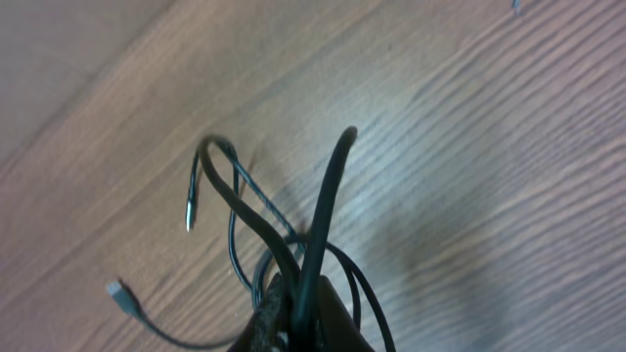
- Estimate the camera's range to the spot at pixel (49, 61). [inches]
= 13.5
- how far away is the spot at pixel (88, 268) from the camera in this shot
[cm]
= 36.1
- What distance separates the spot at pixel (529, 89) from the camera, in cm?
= 25.1
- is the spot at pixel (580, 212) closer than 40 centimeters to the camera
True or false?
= True
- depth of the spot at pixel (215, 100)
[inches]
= 13.1
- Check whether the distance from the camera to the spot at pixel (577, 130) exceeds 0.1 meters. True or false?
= True
